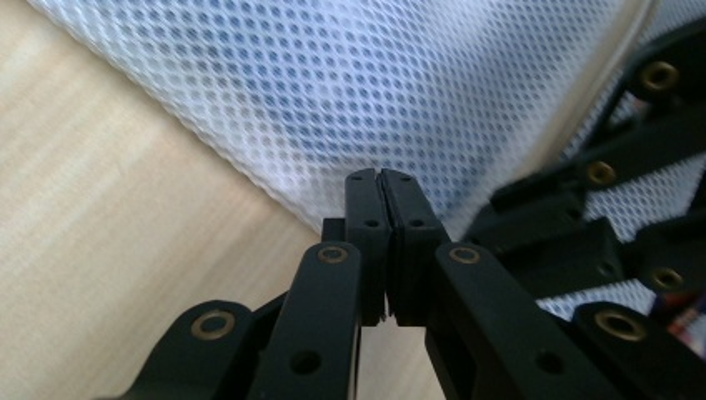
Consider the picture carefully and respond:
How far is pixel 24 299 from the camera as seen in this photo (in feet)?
0.301

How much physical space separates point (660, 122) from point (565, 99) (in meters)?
0.072

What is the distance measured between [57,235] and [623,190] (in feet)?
0.641

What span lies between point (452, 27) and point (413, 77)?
33mm

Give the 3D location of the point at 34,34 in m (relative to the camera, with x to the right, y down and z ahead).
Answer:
(-0.090, -0.047, 0.101)

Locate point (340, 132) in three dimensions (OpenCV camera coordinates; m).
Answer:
(-0.004, -0.022, 0.117)

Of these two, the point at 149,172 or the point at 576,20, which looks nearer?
the point at 149,172

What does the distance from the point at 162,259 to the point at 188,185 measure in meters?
0.022

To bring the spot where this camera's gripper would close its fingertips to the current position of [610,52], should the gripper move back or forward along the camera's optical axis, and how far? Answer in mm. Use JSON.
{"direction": "forward", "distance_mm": 35}

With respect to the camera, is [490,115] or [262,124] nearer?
[262,124]

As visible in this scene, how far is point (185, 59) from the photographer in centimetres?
10.3

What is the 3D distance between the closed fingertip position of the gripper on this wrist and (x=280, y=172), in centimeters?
3.4

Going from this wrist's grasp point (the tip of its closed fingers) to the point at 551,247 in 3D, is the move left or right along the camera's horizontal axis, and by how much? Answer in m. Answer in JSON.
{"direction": "right", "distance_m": 0.047}

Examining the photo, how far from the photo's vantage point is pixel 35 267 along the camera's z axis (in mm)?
93

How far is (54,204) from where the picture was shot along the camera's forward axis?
0.317 ft

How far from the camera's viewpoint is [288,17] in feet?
0.381

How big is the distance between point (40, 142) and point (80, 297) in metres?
0.044

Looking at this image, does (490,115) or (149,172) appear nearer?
(149,172)

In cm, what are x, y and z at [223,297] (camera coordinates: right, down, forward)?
(-3.8, 2.9, 10.6)

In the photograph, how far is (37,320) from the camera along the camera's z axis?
0.301 feet

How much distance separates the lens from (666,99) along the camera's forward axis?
0.250ft

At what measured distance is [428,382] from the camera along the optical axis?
120mm

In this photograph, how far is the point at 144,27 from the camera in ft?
0.328

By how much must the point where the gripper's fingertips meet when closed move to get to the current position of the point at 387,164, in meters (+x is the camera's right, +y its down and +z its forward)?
(0.001, -0.014, 0.009)

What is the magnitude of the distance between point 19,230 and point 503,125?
15.3 centimetres
